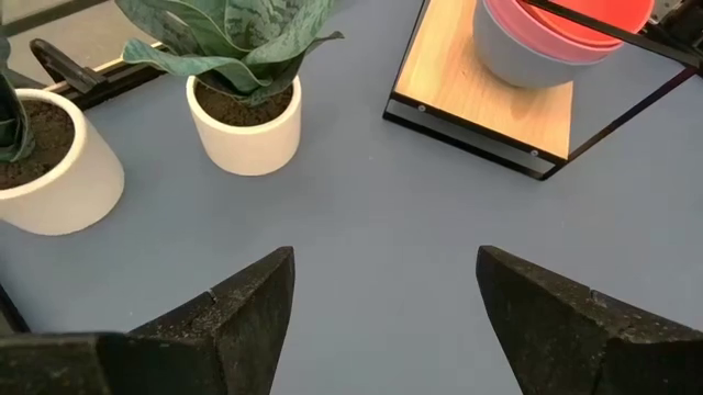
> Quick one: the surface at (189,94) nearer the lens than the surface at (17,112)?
Nope
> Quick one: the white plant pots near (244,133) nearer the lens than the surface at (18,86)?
Yep
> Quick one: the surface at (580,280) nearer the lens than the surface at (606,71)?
Yep
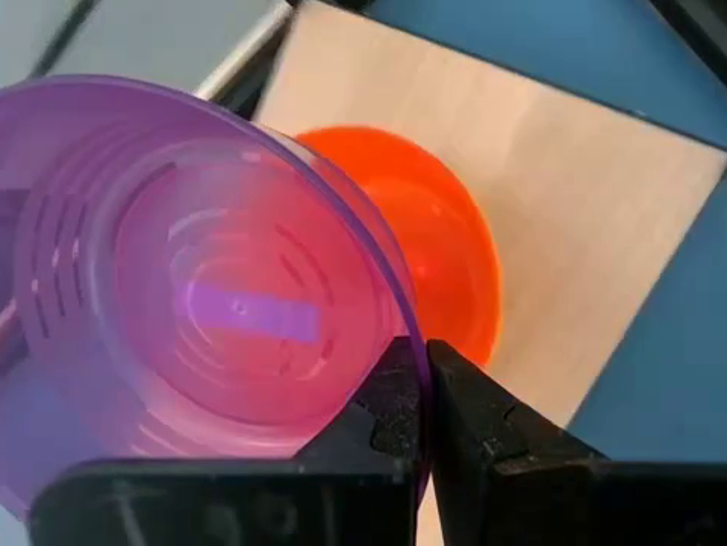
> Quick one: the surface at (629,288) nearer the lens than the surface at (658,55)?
Yep
